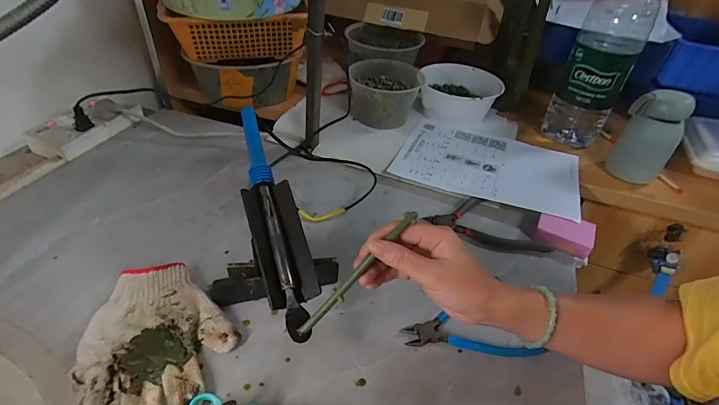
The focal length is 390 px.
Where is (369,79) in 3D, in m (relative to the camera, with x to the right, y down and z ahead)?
(0.021, -0.255, 0.797)

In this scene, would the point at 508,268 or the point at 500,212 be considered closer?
the point at 508,268

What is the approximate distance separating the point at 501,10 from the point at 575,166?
26.80 inches

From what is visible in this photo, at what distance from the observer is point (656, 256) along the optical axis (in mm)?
671

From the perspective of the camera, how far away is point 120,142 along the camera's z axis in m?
0.723

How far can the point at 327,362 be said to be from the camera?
404 mm

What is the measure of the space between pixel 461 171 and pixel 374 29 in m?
0.443

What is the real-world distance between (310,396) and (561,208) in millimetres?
438

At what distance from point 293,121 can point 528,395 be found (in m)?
0.603

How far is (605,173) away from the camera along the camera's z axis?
0.679m

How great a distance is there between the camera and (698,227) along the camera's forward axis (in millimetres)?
634

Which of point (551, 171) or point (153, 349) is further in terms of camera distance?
point (551, 171)

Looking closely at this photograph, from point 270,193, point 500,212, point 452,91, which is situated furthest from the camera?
point 452,91

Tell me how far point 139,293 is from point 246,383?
0.164 m

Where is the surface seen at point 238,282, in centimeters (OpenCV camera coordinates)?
(-14.1, 9.2, 44.7)

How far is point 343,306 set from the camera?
45.4cm

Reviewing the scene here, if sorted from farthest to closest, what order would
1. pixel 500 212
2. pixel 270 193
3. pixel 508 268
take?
pixel 500 212 > pixel 508 268 > pixel 270 193

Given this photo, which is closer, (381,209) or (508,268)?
(508,268)

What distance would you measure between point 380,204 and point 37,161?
0.595 meters

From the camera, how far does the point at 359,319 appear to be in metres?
0.444

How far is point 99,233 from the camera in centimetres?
53.6

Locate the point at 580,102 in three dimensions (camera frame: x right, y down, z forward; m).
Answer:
(0.396, -0.178, 0.690)

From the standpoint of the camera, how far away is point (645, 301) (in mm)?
376
